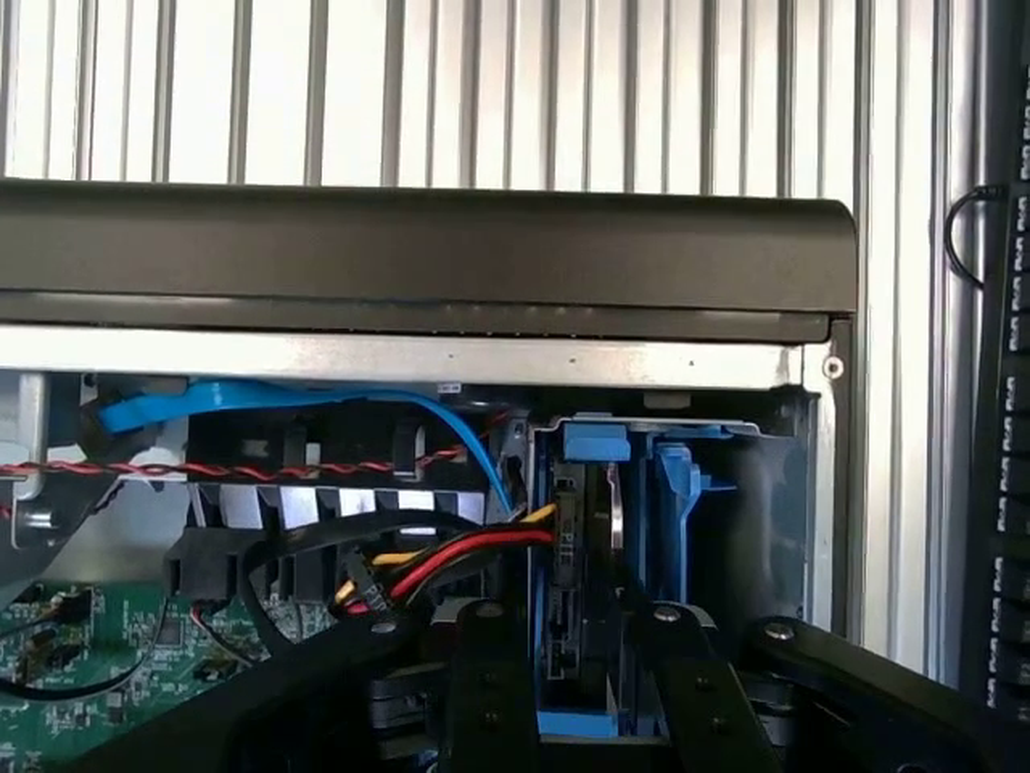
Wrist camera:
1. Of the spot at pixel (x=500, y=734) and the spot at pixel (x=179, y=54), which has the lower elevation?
The spot at pixel (x=179, y=54).
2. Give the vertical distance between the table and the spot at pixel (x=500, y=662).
Approx. 0.232 metres.
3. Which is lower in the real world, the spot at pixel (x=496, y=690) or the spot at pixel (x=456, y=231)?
The spot at pixel (x=456, y=231).
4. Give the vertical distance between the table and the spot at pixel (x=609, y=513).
Approx. 0.155 metres.
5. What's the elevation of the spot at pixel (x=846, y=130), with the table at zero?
Approx. 0.000 metres.
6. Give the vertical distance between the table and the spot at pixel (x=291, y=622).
Approx. 0.021 metres.
